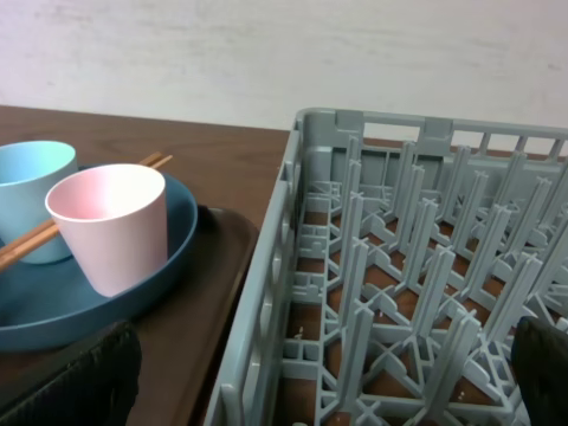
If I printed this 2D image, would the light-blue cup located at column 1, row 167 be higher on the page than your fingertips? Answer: yes
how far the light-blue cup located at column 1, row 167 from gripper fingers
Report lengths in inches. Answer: 13.4
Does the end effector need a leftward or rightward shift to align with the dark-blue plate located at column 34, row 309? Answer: left
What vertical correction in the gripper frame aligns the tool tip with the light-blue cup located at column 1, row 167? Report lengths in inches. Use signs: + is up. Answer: -1.0
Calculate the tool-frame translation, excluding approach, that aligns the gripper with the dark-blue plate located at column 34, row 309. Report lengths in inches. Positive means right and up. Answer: [-8.2, -4.4]
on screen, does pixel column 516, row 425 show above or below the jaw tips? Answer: below
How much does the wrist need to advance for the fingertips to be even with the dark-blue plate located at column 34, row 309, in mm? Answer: 152
